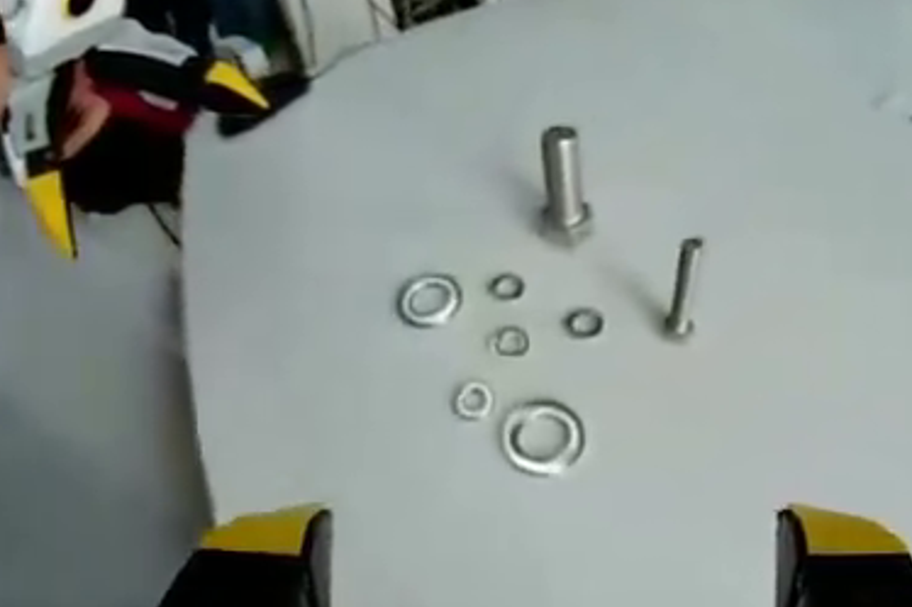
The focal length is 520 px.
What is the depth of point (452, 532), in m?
0.191
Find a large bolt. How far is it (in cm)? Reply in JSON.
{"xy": [564, 184], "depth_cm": 26.1}
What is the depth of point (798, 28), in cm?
48.7
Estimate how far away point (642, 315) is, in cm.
25.1
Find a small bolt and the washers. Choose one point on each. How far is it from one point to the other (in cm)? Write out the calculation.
Small bolt: at (681, 286), depth ≈ 21.5 cm
Washers: at (540, 432), depth ≈ 21.7 cm
Difference in the image plane ≈ 8.7 cm
Depth difference = 21.7 - 21.5 = 0.2 cm
Distance = sqrt(difference in the image plane^2 + depth difference^2) = sqrt(8.7^2 + 0.2^2) = 8.7 cm
